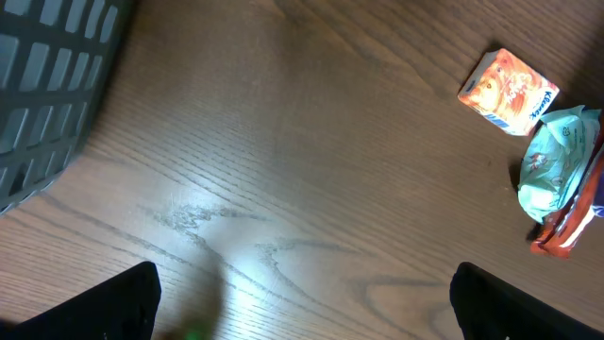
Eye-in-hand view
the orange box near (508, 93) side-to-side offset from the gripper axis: Right 190 mm.
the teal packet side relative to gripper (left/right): Right.
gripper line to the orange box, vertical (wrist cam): Up 13 mm.
